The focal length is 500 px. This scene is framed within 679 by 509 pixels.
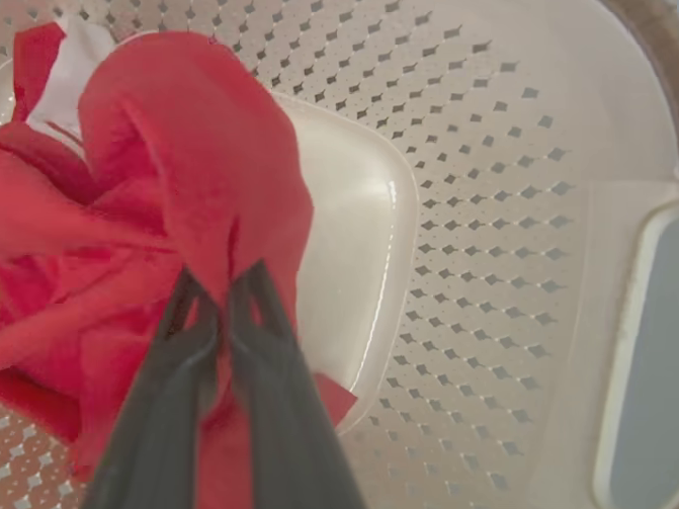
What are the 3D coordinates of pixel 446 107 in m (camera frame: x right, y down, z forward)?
(0.048, -0.068, 0.242)

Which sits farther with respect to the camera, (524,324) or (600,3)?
(524,324)

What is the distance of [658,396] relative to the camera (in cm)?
36.2

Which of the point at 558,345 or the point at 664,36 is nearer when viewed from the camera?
the point at 664,36

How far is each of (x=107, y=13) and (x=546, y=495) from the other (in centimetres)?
26.8

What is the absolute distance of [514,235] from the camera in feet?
0.812

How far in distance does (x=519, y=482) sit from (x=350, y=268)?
0.459 feet

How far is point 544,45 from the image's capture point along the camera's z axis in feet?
0.627

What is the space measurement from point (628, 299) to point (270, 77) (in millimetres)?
182

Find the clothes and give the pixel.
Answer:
(138, 216)

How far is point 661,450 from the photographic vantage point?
1.178 feet

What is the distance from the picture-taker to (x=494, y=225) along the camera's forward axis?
0.844ft

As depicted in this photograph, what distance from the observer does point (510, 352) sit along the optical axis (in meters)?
0.236

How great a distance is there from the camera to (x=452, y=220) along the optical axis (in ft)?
0.926

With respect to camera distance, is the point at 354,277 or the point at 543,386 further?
the point at 354,277

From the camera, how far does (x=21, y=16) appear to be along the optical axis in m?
0.197

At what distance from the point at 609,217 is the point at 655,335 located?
0.195m

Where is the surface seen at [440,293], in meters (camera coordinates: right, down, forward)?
(0.052, 0.021, 0.284)
